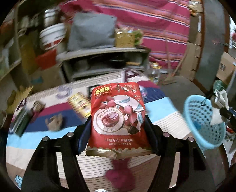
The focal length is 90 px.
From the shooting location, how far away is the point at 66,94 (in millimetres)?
327

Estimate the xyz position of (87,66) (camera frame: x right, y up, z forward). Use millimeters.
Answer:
(-290, 255, 797)

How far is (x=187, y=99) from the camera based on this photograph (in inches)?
10.55

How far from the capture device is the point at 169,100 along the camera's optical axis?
0.911ft

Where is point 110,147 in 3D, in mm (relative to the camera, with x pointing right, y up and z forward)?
(-8, -57, 85)

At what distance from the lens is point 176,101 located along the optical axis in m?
0.968

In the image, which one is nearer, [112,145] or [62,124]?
[112,145]

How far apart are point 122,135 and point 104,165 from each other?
131 millimetres

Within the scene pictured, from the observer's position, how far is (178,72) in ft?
4.562

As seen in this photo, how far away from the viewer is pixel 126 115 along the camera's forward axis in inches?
4.05

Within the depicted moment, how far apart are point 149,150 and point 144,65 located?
827 millimetres

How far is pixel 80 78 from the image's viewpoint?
31.94 inches

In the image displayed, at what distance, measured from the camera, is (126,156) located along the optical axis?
79 millimetres

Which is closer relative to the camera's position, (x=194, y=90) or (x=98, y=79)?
(x=98, y=79)

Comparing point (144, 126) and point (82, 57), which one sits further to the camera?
point (82, 57)

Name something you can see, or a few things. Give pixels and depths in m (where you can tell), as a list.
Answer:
- red snack bag [116, 103]: 0.111 m
- yellow-black packet [80, 103]: 0.272 m
- cloth-covered table [159, 103]: 0.268 m
- basket [203, 121]

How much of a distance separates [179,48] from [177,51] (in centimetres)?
8.3

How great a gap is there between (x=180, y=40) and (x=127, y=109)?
5.229 ft
